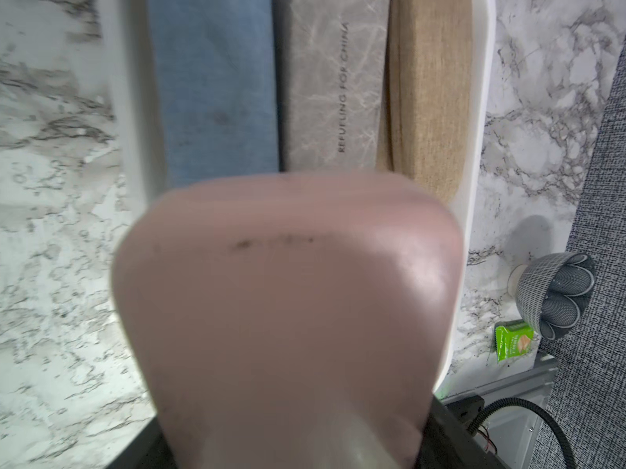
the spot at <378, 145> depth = 0.18 meters
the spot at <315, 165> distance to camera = 0.16 meters
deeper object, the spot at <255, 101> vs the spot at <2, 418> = The spot at <2, 418>
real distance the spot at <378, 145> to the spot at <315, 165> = 0.05 meters
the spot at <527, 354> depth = 0.47 meters
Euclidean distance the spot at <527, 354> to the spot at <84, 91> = 0.66 meters
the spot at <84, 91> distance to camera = 0.16 meters
